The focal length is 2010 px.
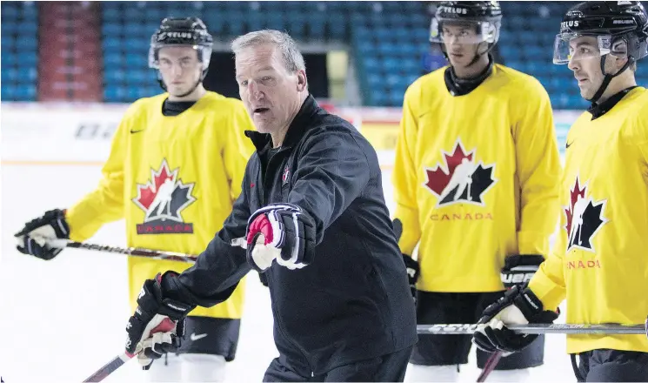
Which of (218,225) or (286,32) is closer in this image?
(286,32)

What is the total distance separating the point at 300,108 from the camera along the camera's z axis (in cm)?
406

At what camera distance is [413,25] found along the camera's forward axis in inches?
906

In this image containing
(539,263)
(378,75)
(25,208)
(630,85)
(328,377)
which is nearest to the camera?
(328,377)

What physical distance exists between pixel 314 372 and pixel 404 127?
2.49 meters

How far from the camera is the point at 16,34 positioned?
22.0 meters

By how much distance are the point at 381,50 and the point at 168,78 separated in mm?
15731

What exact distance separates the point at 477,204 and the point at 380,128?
376 inches

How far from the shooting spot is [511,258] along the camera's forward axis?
5.98m

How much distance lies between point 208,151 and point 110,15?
16777 mm

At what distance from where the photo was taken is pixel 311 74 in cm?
2356

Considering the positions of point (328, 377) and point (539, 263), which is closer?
point (328, 377)

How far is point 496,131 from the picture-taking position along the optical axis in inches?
239

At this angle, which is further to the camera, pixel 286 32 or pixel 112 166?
pixel 112 166

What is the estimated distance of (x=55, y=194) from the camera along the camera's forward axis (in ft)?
43.3

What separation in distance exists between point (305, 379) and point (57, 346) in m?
4.13

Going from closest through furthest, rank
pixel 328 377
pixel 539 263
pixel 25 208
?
pixel 328 377 < pixel 539 263 < pixel 25 208

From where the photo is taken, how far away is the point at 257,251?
329cm

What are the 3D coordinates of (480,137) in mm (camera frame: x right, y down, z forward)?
(475, -162, 6102)

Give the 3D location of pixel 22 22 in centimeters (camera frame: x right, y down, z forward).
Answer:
(-336, -188, 2236)

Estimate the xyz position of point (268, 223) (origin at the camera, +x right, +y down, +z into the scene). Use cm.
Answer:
(-9, 5, 326)

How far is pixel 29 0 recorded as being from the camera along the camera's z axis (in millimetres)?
22734

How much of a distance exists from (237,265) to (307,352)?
13.6 inches
